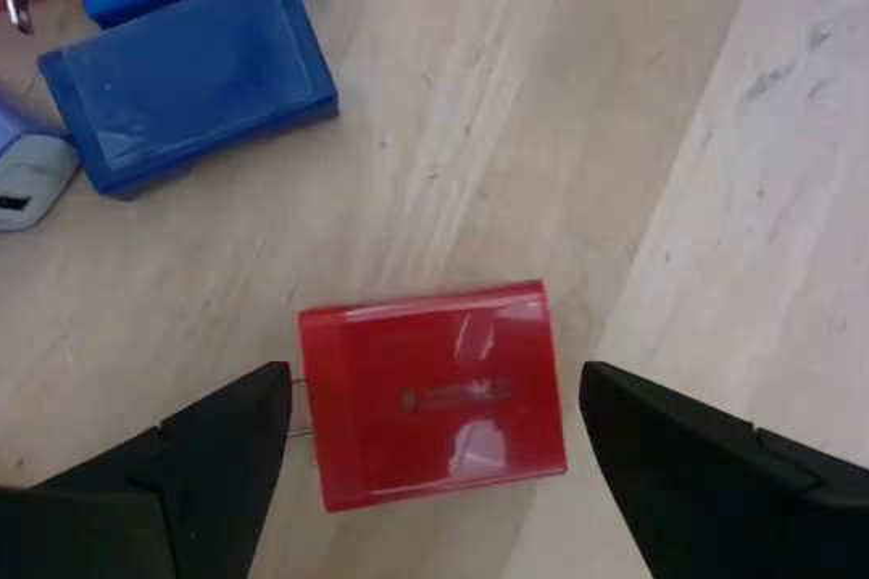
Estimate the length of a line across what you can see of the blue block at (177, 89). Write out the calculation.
True size: about 5.8 cm
Endpoints: (70, 133), (315, 34)
Size in pixels = sqrt((315 - 70)^2 + (133 - 34)^2) = 264 px
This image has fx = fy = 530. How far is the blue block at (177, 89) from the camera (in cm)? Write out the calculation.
Distance = focal length * true size / size in pixels = 530 * 5.8 / 264 = 11.6 cm
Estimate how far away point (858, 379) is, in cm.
14.1
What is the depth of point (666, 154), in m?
0.137
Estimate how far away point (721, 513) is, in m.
0.067
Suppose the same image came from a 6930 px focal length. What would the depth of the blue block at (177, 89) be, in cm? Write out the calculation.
Distance = focal length * true size / size in pixels = 6930 * 5.8 / 264 = 152.2 cm
